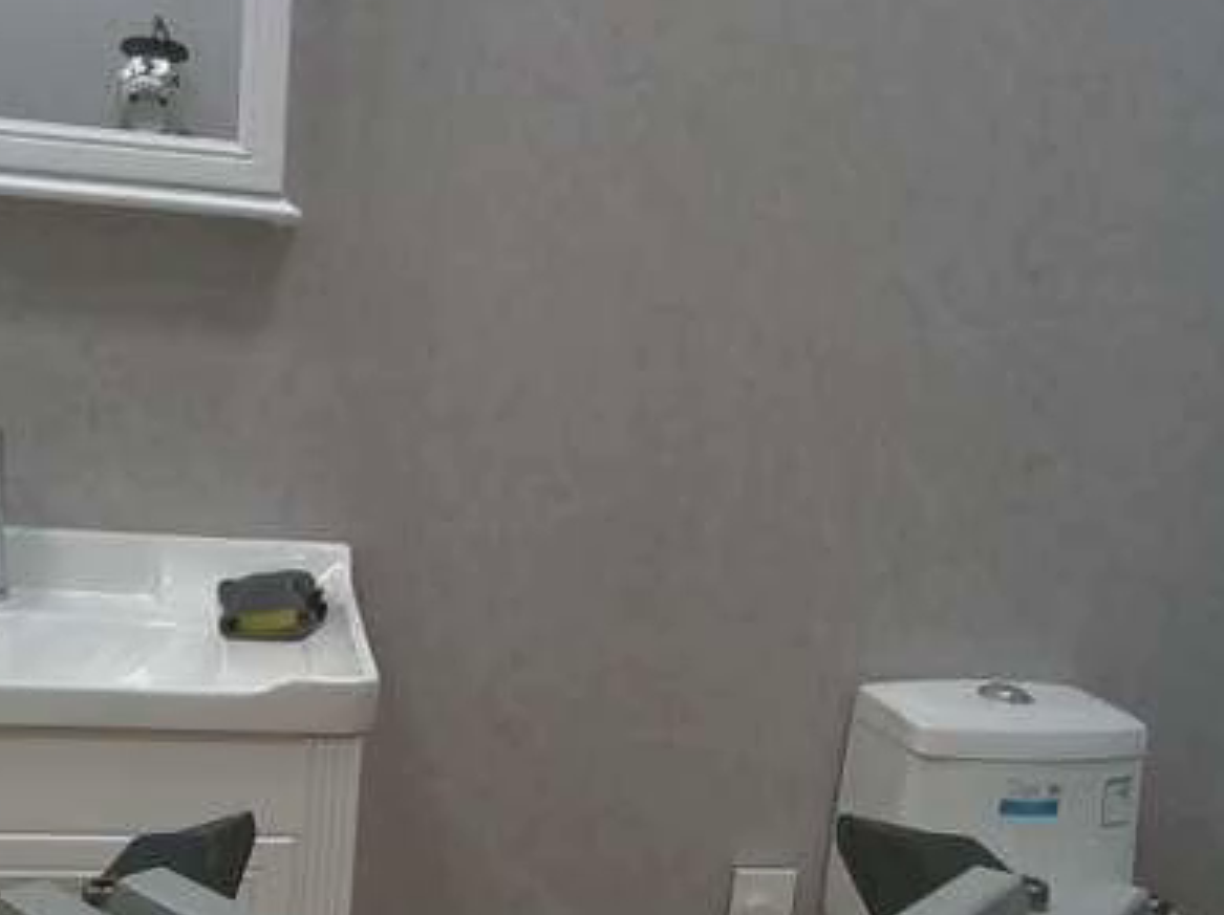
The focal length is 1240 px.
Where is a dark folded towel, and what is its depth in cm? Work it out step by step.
Location: (275, 608)
Opposite edges: (218, 605), (325, 605)
Span in pixels = 325 − 218 = 107 px
Actual span ≈ 10.4 cm
Depth = focal length × actual span ÷ span in pixels = 1240 × 10.4 ÷ 107 = 120.5 cm
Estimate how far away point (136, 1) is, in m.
1.157
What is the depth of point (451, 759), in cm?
141.4
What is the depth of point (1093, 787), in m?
1.362
